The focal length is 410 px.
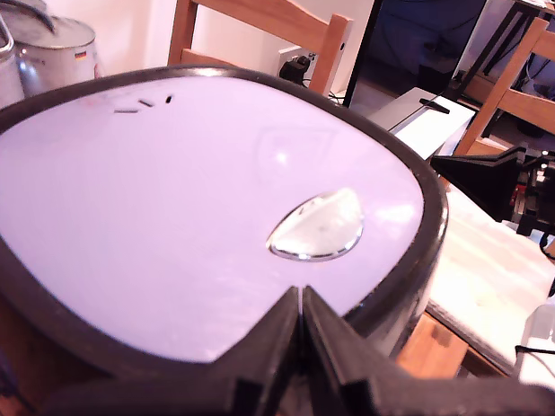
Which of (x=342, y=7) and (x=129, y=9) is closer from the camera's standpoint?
(x=129, y=9)

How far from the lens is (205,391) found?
0.06 metres

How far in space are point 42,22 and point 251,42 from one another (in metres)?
0.74

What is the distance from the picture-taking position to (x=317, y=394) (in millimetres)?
102

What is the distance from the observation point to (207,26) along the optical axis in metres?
1.02

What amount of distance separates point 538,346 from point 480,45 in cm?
337.4

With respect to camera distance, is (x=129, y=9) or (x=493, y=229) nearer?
(x=129, y=9)

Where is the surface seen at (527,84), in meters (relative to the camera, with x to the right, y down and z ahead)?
(2.120, -1.045, 3.431)

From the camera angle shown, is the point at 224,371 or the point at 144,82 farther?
the point at 144,82

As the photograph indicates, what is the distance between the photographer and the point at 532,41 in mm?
928

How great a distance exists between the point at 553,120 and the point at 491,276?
42.3 centimetres

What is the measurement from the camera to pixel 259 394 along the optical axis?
71 millimetres

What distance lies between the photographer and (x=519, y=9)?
9.667 feet

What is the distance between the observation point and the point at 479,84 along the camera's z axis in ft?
11.61

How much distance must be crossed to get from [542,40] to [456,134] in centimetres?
117.6

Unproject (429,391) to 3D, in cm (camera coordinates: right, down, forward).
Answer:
(2.0, 2.5, 5.5)

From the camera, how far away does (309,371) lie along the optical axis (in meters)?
0.11
